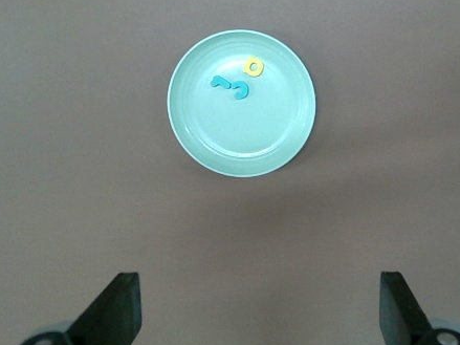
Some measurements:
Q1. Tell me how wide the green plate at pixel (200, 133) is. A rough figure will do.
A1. about 8 in

